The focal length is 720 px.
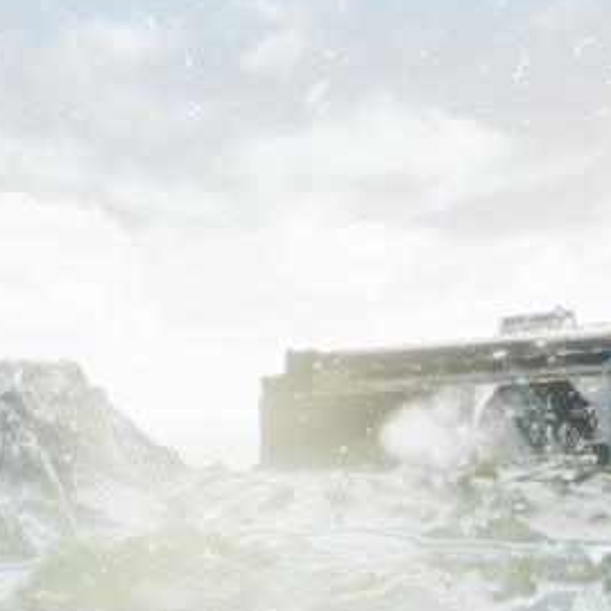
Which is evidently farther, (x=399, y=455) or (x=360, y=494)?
(x=399, y=455)

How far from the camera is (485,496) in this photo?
2022 centimetres

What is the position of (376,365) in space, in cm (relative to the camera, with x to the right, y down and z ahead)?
(266, 258, 2896)

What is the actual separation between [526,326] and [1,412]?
19.9m

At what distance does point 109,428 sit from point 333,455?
8543mm

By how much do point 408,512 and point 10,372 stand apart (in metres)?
16.1

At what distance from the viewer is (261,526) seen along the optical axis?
64.5ft

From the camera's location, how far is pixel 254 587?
39.8ft

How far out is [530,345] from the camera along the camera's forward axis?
26531 mm

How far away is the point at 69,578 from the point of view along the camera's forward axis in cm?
1197

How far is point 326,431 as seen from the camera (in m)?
27.3

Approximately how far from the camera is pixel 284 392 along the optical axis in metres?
28.9

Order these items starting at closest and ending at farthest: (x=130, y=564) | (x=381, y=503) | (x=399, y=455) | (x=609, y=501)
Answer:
(x=130, y=564) → (x=609, y=501) → (x=381, y=503) → (x=399, y=455)

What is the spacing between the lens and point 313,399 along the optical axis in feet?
91.1

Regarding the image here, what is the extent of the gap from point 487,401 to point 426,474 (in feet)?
12.2

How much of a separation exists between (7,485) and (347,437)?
12.4 m

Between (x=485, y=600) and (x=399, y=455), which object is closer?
(x=485, y=600)

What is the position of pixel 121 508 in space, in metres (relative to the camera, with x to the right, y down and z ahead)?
(-5.73, 6.34, 21.26)

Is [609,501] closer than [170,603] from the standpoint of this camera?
No

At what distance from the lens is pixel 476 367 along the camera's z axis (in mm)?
31548

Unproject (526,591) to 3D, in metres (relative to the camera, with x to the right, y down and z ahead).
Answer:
(3.66, 4.85, 12.02)

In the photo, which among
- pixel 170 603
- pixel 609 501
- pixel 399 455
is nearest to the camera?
pixel 170 603

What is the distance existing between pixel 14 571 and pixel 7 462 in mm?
6358
